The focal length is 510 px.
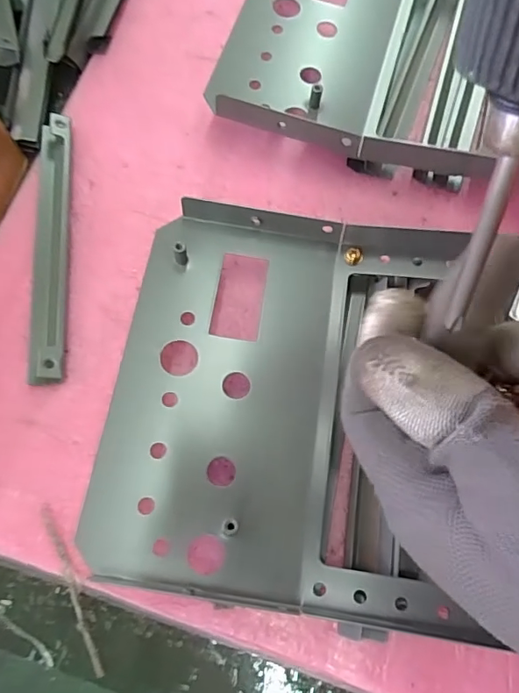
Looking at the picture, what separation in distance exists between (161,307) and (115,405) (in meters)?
0.045

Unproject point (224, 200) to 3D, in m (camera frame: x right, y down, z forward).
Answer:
(-0.018, -0.075, 0.261)

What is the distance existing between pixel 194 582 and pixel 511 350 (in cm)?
12.9

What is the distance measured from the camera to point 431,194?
0.825 ft

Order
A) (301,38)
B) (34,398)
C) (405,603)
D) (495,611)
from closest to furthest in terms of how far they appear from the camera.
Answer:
(495,611) < (405,603) < (34,398) < (301,38)

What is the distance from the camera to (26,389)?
0.226m

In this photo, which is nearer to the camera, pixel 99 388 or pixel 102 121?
pixel 99 388

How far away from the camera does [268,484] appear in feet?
0.632

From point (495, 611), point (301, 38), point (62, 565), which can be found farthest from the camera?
point (301, 38)

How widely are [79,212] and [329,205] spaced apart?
5.01 inches

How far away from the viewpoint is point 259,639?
0.186 metres

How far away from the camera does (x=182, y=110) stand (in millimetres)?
281

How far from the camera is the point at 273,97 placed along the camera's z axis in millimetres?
256

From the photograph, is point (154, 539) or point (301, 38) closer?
point (154, 539)

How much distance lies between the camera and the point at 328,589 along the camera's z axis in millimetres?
180

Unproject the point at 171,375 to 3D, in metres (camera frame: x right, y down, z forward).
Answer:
(-0.035, 0.012, 0.205)

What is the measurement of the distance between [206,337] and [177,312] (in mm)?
17

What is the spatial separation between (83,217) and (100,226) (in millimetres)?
13

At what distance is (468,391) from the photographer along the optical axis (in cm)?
13.2

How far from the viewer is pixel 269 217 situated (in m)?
0.221

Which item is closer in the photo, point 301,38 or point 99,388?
point 99,388

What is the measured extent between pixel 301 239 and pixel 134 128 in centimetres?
12.0

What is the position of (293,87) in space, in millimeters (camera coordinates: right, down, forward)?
(17, -132, 260)
